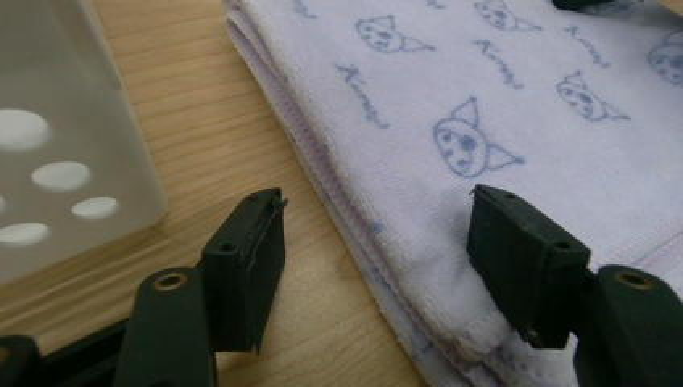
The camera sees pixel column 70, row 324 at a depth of 3.5 inches.
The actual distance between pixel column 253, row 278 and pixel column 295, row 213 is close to 1.8 inches.
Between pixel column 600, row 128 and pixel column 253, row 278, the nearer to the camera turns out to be pixel column 253, row 278.
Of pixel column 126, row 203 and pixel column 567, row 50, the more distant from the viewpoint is pixel column 567, row 50.
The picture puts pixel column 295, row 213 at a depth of 4.5 inches.
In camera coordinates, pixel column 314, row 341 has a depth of 3.8 inches.
